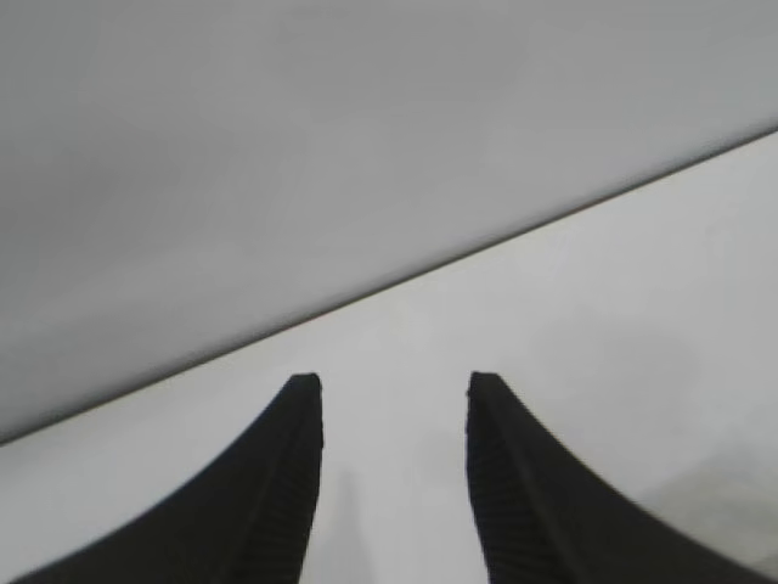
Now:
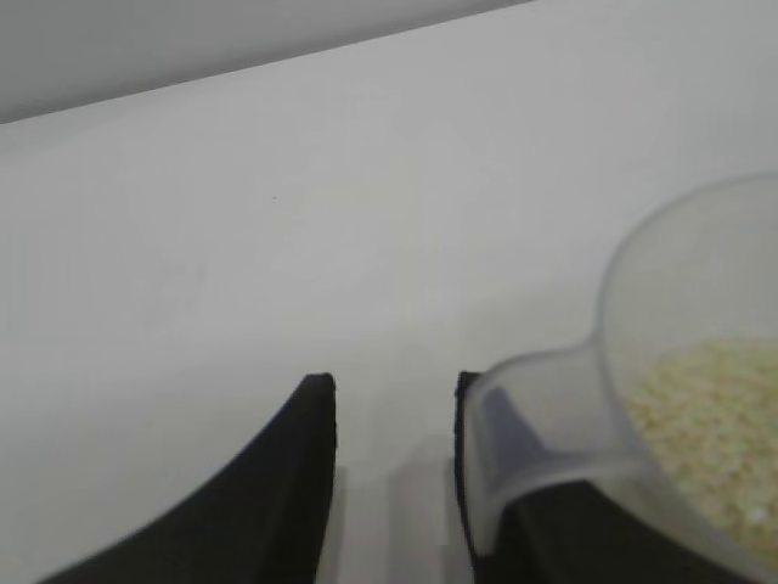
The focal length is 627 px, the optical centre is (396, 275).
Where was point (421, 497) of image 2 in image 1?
out of view
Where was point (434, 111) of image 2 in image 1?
hidden
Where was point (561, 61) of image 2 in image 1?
[355, 392]
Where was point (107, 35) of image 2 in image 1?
out of view
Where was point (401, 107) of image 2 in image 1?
hidden
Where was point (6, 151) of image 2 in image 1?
out of view
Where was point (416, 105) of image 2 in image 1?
hidden
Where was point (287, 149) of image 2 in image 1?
hidden
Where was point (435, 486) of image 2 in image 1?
out of view
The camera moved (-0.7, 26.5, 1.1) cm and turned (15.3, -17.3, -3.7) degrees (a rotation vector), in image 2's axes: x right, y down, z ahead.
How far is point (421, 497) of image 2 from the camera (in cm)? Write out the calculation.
Match in image 1: out of view, so can't triangulate
Estimated depth ≈ 16.3 cm
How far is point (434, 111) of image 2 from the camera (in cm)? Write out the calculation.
Match in image 1: hidden, so can't triangulate
Estimated depth ≈ 29.2 cm
